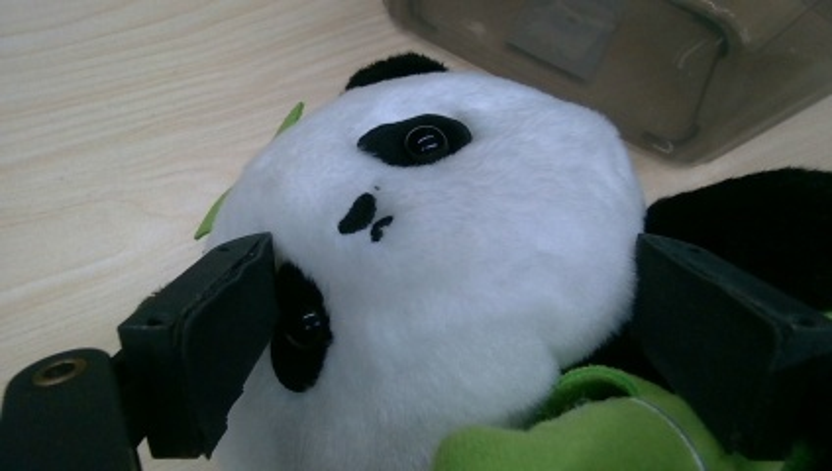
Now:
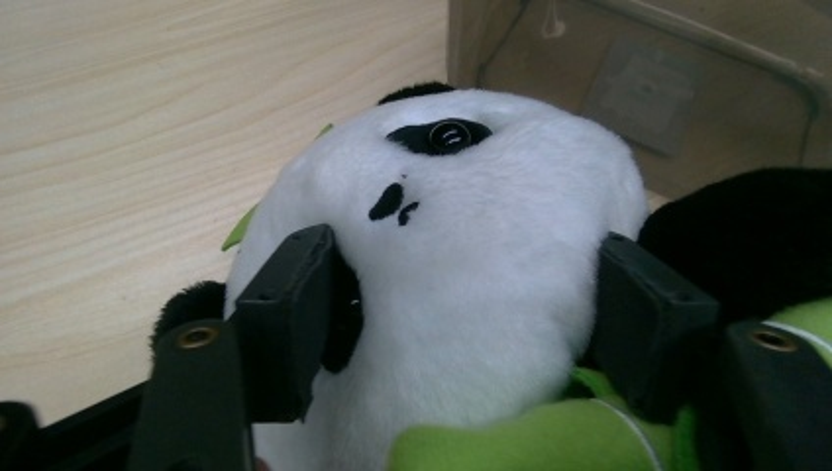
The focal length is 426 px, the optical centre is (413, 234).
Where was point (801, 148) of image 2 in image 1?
[706, 82]
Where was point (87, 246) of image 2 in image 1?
[26, 133]
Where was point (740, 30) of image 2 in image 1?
out of view
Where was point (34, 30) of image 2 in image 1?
out of view
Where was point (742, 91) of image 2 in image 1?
[660, 27]
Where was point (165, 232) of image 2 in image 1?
[103, 125]
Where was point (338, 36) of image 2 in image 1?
out of view
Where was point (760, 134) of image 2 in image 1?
[671, 65]
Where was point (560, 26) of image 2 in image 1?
out of view
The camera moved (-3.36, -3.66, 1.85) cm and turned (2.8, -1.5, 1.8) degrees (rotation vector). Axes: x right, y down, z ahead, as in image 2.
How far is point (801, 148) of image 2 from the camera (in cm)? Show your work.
Match in image 1: (706, 82)
Lens distortion: small
With the camera's turn undone = (706, 82) rotated by (-2.8, 1.5, -1.8) degrees = (713, 93)
Shift in x = 713 - 801 = -88 px
Pixels from centre = 713 - 413 = 300 px
Depth = (focal length * move right - pixels from centre * move ahead) / shift = (426 * (-3.36) - 300 * 1.85) / (-88) = (-1431.36 - 555) / (-88) = -1986.36 / (-88) = 22.6 cm
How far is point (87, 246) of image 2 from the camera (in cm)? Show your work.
Match in image 1: (26, 133)
Lens distortion: small
With the camera's turn undone = (26, 133) rotated by (-2.8, 1.5, -1.8) degrees = (47, 168)
Shift in y = 168 - 246 = -78 px
Pixels from centre = 168 - 234 = -66 px
Depth = (focal length * move down - pixels from centre * move ahead) / shift = (426 * (-3.66) - (-66) * 1.85) / (-78) = (-1559.16 - (-122.1)) / (-78) = -1437.06 / (-78) = 18.4 cm
